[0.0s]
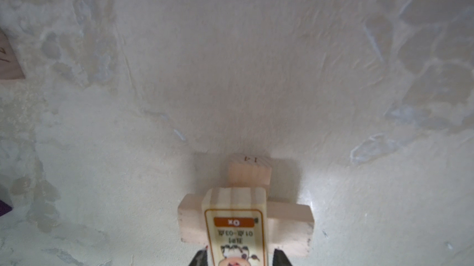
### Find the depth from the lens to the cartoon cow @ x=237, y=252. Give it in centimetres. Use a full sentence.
From the look of it, the cartoon cow @ x=237, y=252 is 9 cm from the camera.

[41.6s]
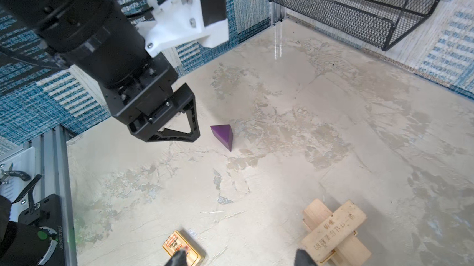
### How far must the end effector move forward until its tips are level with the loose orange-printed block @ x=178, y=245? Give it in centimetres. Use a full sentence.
Along the tool axis, the loose orange-printed block @ x=178, y=245 sits beyond the tool tip by 13 cm.

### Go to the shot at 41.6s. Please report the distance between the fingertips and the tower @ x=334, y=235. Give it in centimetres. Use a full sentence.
From the fingertips, the distance to the tower @ x=334, y=235 comes to 15 cm.

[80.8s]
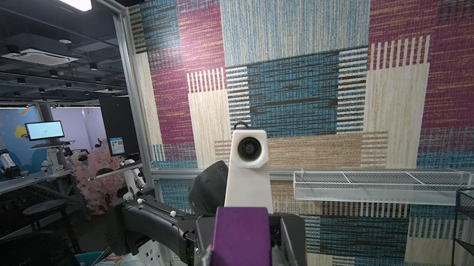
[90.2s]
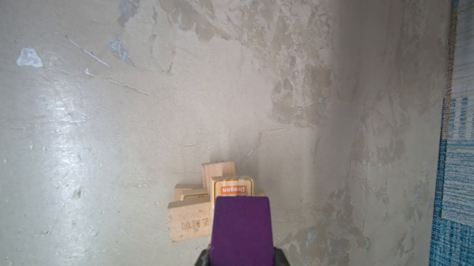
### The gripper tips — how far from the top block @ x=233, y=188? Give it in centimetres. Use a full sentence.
The top block @ x=233, y=188 is located 4 cm from the end effector's fingertips.

